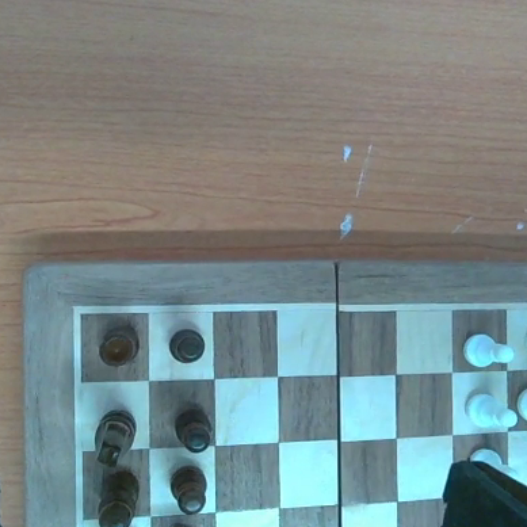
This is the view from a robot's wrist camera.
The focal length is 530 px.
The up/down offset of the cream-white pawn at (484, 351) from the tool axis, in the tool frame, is 0.06 m down.
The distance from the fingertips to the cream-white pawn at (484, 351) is 0.20 m.
